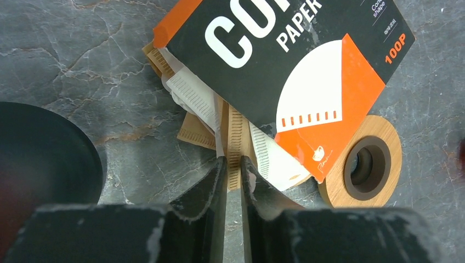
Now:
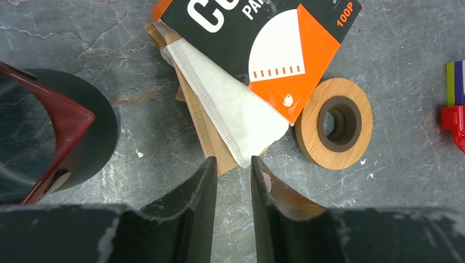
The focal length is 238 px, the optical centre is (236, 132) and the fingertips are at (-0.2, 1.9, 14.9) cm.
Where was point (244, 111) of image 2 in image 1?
[266, 165]
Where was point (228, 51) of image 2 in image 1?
[253, 93]
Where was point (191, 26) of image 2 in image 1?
[207, 58]
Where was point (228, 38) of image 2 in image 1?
[255, 75]
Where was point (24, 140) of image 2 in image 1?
out of view
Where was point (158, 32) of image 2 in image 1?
[161, 57]
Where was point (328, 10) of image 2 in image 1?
[377, 43]
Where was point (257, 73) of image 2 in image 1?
[286, 120]
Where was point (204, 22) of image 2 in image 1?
[226, 53]
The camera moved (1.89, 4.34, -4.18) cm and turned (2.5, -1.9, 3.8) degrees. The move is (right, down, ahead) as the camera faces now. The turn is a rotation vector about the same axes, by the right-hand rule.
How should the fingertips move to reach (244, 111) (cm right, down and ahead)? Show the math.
Match in image 1: (266, 165)
Lens distortion: small
Without the rotation = (266, 165) rotated by (-2.5, 1.9, -3.8) degrees = (277, 173)
Shift in y = 173 - 111 = 62 px
Pixels from centre = 173 - 132 = 41 px
Depth = (focal length * move down - pixels from centre * move ahead) / shift = (238 * 4.34 - 41 * (-4.18)) / 62 = (1032.92 - (-171.38)) / 62 = 1204.3 / 62 = 19.4 cm
Right of the camera = (x - centre x) * depth / focal length = (244 - 236) * 19.4 / 238 = 0.7 cm
Down from the camera = (y - centre y) * depth / focal length = (111 - 132) * 19.4 / 238 = -1.7 cm
Offset = (right, down, depth) - fingertips = (0.7, -1.7, 19.4) - (-0.2, 1.9, 14.9) = (0.9, -3.6, 4.5) cm
Is that point where the fingertips would close? no
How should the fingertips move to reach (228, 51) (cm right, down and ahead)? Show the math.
Match in image 1: (253, 93)
Lens distortion: small
Without the rotation = (253, 93) rotated by (-2.5, 1.9, -3.8) degrees = (259, 102)
Shift in y = 102 - 51 = 51 px
Pixels from centre = 102 - 132 = -30 px
Depth = (focal length * move down - pixels from centre * move ahead) / shift = (238 * 4.34 - (-30) * (-4.18)) / 51 = (1032.92 - 125.4) / 51 = 907.52 / 51 = 17.8 cm
Right of the camera = (x - centre x) * depth / focal length = (228 - 236) * 17.8 / 238 = -0.6 cm
Down from the camera = (y - centre y) * depth / focal length = (51 - 132) * 17.8 / 238 = -6.1 cm
Offset = (right, down, depth) - fingertips = (-0.6, -6.1, 17.8) - (-0.2, 1.9, 14.9) = (-0.4, -8.0, 2.9) cm
Is that point where the fingertips would close? no
